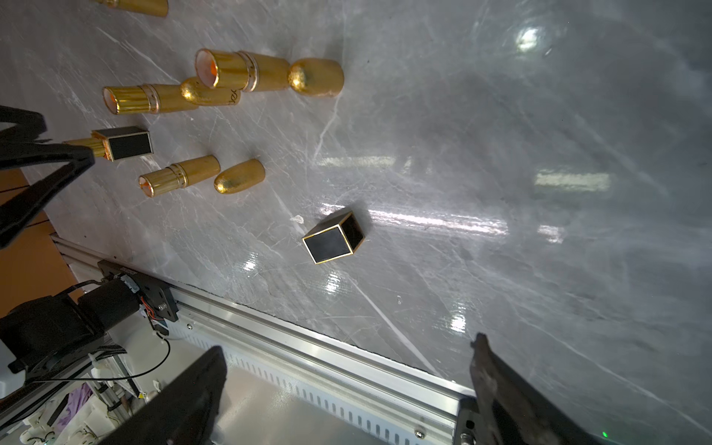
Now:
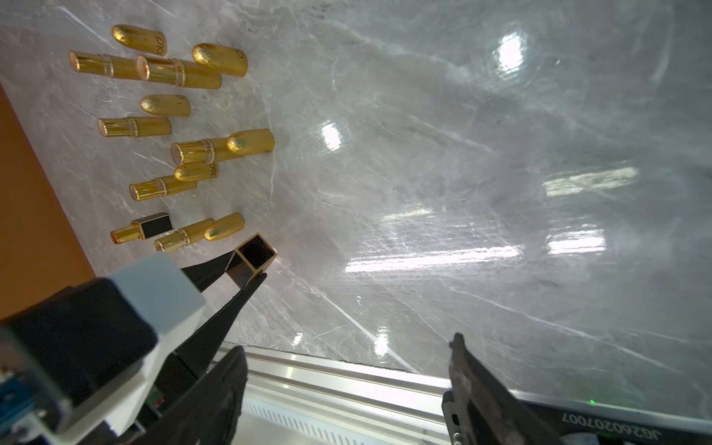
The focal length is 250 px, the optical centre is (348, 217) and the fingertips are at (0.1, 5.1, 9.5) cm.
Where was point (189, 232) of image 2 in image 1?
[186, 171]
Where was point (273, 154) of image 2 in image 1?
[335, 101]
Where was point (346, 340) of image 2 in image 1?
[366, 330]
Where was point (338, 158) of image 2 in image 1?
[437, 138]
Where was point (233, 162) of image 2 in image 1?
[267, 94]
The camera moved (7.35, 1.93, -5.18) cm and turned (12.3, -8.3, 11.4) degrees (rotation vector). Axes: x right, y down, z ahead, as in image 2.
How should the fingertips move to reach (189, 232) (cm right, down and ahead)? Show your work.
Match in image 1: (186, 171)
Lens distortion: small
With the camera's turn undone = (186, 171) rotated by (-12.3, 8.3, -11.4) degrees = (233, 253)
Parallax in x = 233 - 189 = 44 px
Pixels from centre = 233 - 348 = -115 px
Depth = (focal length * move right - pixels from centre * move ahead) / parallax = (250 * 7.35 - (-115) * (-5.18)) / 44 = (1837.5 - 595.7) / 44 = 1241.8 / 44 = 28.2 cm
Right of the camera = (x - centre x) * depth / focal length = (189 - 348) * 28.2 / 250 = -17.9 cm
Down from the camera = (y - centre y) * depth / focal length = (232 - 217) * 28.2 / 250 = 1.7 cm
Offset = (right, down, depth) - fingertips = (-17.9, 1.7, 28.2) - (0.1, 5.1, 9.5) = (-18.0, -3.4, 18.7) cm
Would closing now pinch that exact spot? no
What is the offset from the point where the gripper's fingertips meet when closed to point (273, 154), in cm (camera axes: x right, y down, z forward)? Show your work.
Match in image 1: (335, 101)
Lens distortion: small
With the camera's turn undone = (335, 101) rotated by (-12.3, 8.3, -11.4) degrees = (355, 162)
Parallax in x = 355 - 273 = 82 px
Pixels from centre = 355 - 348 = 7 px
Depth = (focal length * move right - pixels from centre * move ahead) / parallax = (250 * 7.35 - 7 * (-5.18)) / 82 = (1837.5 - (-36.26)) / 82 = 1873.76 / 82 = 22.9 cm
Right of the camera: about -6.9 cm
Down from the camera: about -5.3 cm
Offset = (right, down, depth) - fingertips = (-6.9, -5.3, 22.9) - (0.1, 5.1, 9.5) = (-7.0, -10.4, 13.4) cm
Would closing now pinch that exact spot? no
